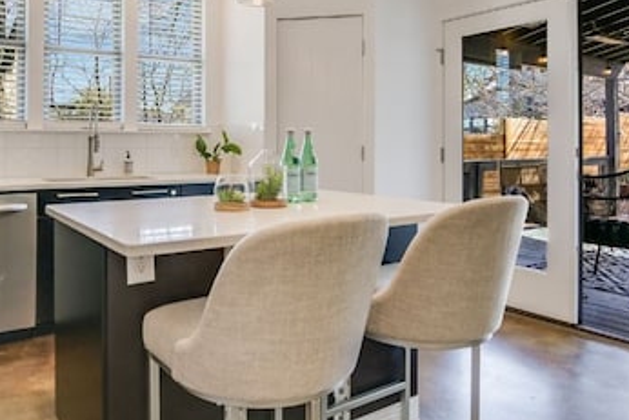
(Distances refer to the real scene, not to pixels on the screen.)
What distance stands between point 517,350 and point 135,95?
317 centimetres

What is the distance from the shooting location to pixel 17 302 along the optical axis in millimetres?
3209

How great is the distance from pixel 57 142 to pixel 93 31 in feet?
2.98

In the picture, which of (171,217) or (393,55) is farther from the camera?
(393,55)

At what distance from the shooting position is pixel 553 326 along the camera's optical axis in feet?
12.9

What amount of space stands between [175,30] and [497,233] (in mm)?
3532

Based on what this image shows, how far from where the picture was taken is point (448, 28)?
434cm

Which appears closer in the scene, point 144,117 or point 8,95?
point 8,95

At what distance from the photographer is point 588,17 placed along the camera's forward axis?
16.2 ft

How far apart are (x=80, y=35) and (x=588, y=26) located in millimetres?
4541

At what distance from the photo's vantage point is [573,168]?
3.77 meters

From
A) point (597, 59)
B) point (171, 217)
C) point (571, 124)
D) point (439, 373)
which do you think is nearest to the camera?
point (171, 217)

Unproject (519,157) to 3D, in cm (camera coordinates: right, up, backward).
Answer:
(145, 41, -414)

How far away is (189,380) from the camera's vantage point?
1358 mm

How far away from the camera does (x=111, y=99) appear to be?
4.07 m

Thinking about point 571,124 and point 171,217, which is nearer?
point 171,217

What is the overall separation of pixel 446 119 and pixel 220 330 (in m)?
3.55

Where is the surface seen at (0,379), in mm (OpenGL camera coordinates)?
(-1626, -869, -2754)

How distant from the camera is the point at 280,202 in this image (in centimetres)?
218

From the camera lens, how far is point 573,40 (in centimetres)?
365

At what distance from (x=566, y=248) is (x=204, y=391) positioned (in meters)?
3.16

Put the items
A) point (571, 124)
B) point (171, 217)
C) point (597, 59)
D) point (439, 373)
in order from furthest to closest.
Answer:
point (597, 59)
point (571, 124)
point (439, 373)
point (171, 217)

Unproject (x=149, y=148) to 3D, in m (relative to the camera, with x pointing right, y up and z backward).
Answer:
(-1.36, 0.51, -4.33)
